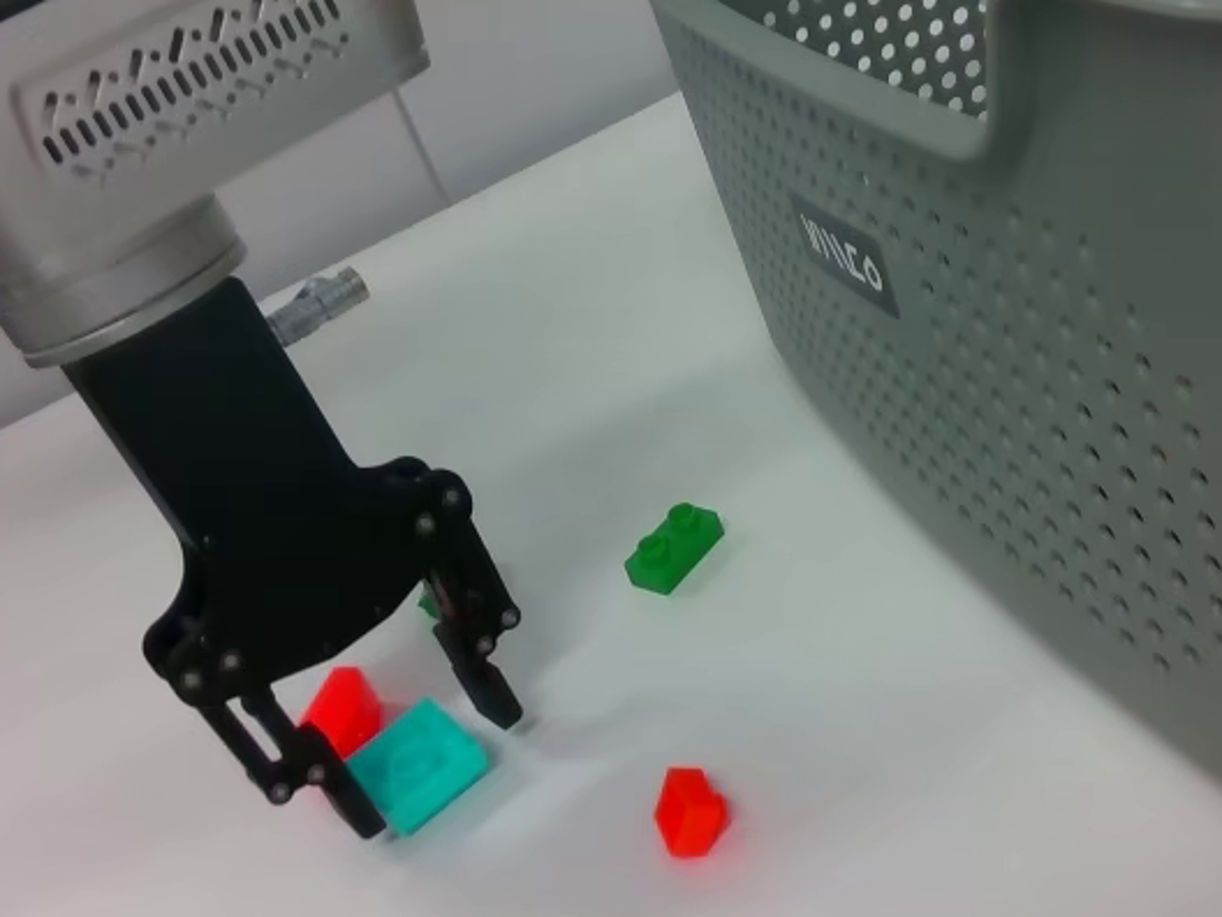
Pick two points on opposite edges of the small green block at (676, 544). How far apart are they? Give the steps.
Real span ≈ 3.4 cm
Opposite edges: (637, 587), (708, 511)
Apparent span = √((708 - 637)² + (587 - 511)²) = 104 px
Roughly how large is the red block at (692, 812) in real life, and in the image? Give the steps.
Real span ≈ 2.1 cm
Opposite edges: (692, 769), (692, 855)
Apparent span = 855 - 769 = 86 px
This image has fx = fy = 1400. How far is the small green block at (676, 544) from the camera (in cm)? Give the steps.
Depth = focal length × real span / apparent span = 1400 × 3.4 / 104 = 45.8 cm
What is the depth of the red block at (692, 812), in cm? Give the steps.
Depth = focal length × real span / apparent span = 1400 × 2.1 / 86 = 34.2 cm
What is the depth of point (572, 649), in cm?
43.6
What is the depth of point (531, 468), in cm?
53.0
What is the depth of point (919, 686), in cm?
37.4
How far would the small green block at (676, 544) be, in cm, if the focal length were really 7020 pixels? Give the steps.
Depth = focal length × real span / apparent span = 7020 × 3.4 / 104 = 229.5 cm
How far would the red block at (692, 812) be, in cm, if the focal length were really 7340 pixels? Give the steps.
Depth = focal length × real span / apparent span = 7340 × 2.1 / 86 = 179.2 cm
